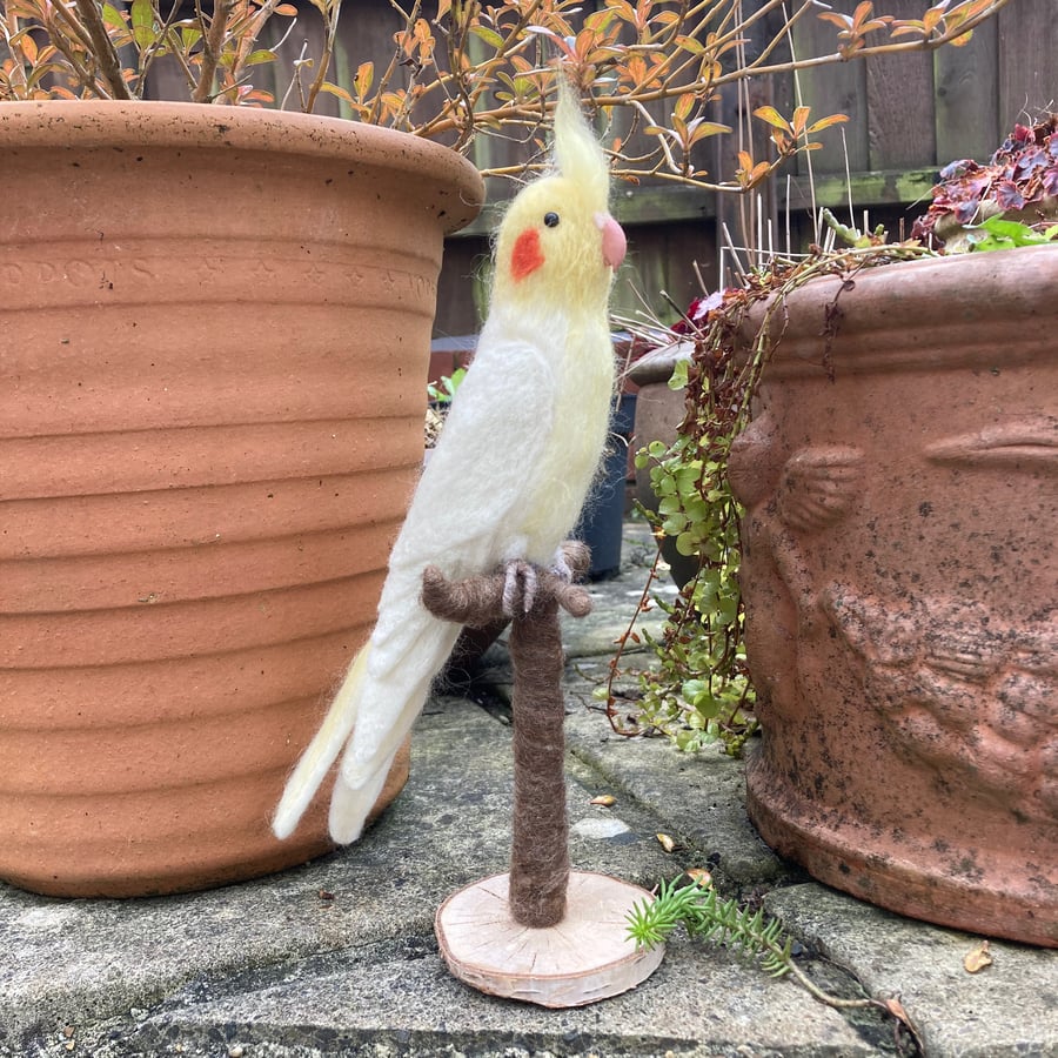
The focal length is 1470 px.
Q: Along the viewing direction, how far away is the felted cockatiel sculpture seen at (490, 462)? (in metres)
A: That's 0.557 m.
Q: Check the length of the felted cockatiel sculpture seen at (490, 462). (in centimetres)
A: close to 28.2 cm
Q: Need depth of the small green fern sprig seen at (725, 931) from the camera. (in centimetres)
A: The small green fern sprig seen at (725, 931) sits about 59.4 cm away.
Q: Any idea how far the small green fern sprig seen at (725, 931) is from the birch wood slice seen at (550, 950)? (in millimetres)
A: It's about 74 mm.
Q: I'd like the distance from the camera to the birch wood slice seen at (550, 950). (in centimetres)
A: Estimated at 57.3 cm.
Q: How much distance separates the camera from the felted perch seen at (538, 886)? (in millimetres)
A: About 584 mm.
